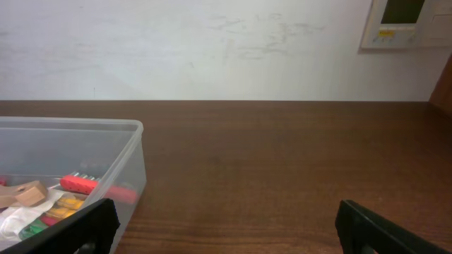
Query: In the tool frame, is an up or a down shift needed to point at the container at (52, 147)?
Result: The gripper should go down.
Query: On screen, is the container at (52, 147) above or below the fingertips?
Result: In the image, the container at (52, 147) is above the fingertips.
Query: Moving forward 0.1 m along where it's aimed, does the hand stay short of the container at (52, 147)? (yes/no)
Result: Yes.
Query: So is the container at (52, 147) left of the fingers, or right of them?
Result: Should be left.
